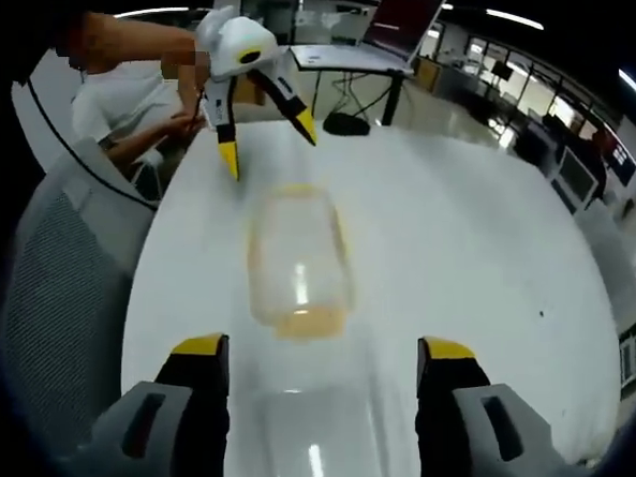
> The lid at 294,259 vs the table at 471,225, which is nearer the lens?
the lid
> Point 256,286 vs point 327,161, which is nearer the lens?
point 256,286
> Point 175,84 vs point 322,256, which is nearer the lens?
point 322,256
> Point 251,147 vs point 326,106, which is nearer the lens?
point 251,147
